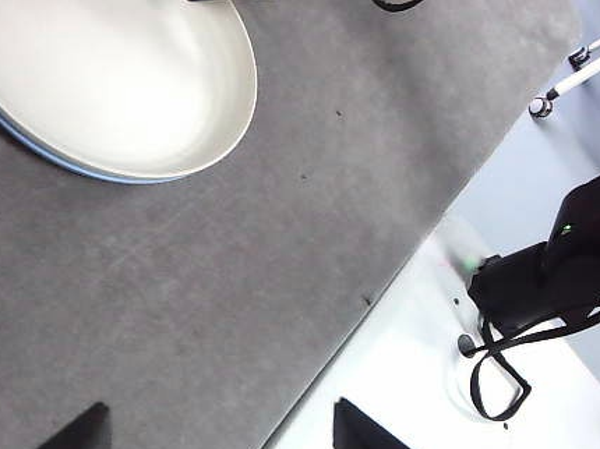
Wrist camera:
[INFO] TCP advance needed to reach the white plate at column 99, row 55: 337 mm.
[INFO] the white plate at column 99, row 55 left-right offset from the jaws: 83 mm to the left.
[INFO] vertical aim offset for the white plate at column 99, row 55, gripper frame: 56 mm up.
